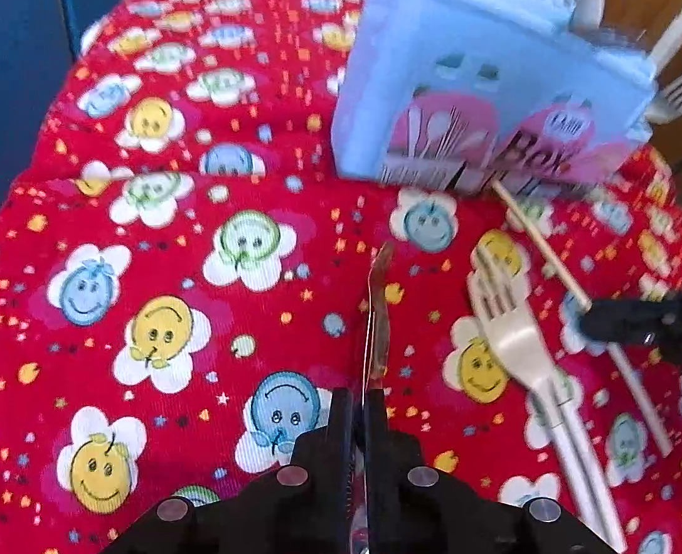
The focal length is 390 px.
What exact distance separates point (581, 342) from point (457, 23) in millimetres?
161

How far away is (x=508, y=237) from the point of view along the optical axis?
194mm

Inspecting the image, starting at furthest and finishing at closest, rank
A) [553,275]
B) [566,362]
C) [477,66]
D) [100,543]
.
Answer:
[553,275] → [566,362] → [477,66] → [100,543]

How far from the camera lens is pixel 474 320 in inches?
6.54

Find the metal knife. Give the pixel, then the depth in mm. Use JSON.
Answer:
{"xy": [375, 309], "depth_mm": 153}

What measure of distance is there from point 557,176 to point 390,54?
132 mm

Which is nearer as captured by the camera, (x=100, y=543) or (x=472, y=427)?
(x=100, y=543)

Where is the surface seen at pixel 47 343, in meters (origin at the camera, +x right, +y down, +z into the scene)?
(-0.120, 0.025, 0.123)

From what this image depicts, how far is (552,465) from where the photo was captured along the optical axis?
0.138 meters

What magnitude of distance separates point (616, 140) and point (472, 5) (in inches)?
5.21

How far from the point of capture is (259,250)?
16.2 cm

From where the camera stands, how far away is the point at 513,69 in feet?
0.440

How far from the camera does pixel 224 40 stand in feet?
0.786

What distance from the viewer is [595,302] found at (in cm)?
16.6

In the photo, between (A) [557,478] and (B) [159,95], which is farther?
(B) [159,95]

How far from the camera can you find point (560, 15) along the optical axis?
0.521ft

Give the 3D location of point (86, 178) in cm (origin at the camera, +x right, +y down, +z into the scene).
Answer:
(-13.7, -5.4, 17.1)

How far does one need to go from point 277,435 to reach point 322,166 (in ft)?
0.483
